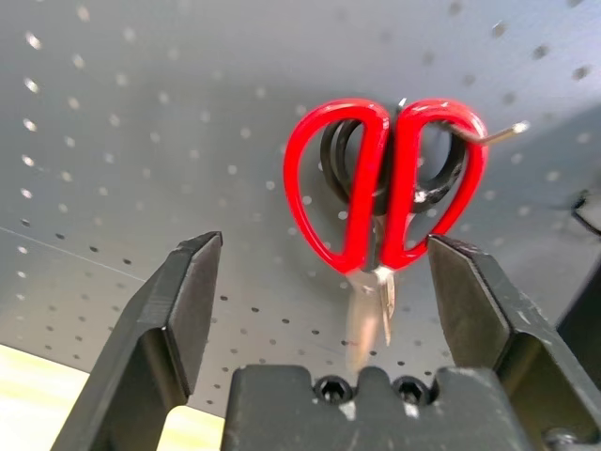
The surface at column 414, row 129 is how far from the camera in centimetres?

16.0 cm

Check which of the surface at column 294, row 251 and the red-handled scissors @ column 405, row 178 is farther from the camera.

the surface at column 294, row 251

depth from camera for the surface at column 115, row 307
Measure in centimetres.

27.6 cm

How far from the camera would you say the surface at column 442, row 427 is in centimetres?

5.5 cm

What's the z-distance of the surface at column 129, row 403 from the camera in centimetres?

7.0 cm

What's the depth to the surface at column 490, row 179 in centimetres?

21.2 cm

